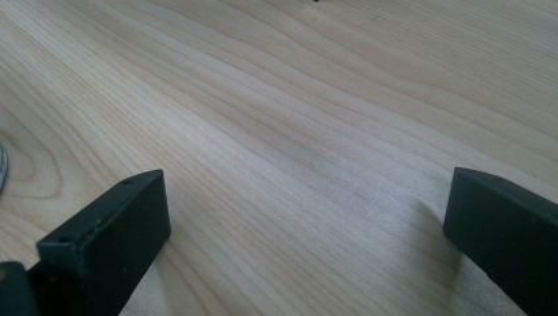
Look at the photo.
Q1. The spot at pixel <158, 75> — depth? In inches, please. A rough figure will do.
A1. 5

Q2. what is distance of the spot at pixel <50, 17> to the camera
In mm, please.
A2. 148

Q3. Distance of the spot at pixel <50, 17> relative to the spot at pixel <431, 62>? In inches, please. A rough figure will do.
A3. 8

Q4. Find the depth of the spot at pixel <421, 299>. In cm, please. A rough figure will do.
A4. 9

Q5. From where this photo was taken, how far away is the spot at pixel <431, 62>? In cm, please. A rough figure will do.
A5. 13

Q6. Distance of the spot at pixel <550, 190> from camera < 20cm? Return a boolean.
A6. True

